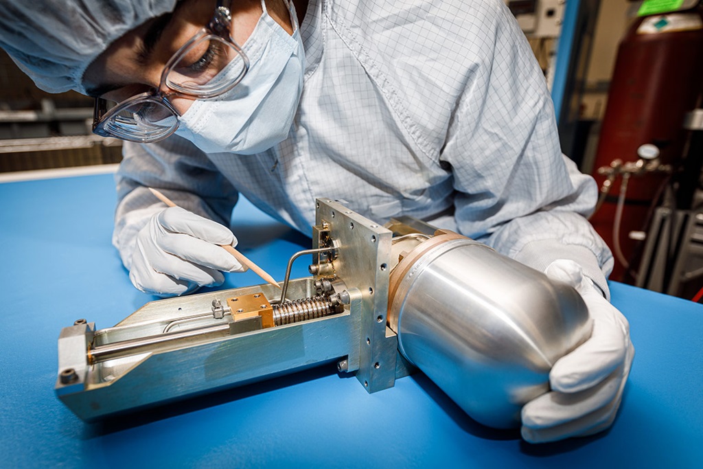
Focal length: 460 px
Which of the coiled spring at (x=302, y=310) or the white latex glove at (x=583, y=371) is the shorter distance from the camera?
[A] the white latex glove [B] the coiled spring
[A]

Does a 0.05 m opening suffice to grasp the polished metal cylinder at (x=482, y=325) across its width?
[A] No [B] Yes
[A]

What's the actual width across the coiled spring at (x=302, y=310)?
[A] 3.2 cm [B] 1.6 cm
[B]

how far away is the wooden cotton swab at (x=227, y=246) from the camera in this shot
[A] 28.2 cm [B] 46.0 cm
[B]

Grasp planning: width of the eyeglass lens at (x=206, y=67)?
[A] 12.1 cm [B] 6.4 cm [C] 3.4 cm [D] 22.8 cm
[B]

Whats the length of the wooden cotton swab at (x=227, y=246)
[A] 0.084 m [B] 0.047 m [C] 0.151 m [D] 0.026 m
[C]

